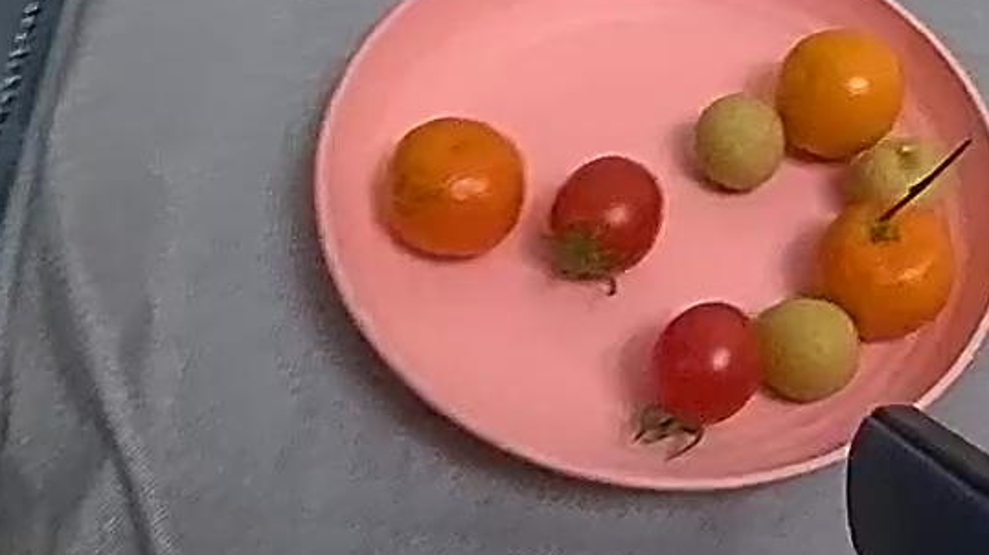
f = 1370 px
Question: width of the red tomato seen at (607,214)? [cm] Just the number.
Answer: 3.1

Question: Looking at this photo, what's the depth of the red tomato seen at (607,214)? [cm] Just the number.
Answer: 36.8

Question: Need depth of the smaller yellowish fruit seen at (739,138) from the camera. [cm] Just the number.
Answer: 38.9

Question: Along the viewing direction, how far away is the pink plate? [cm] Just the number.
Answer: 43.2

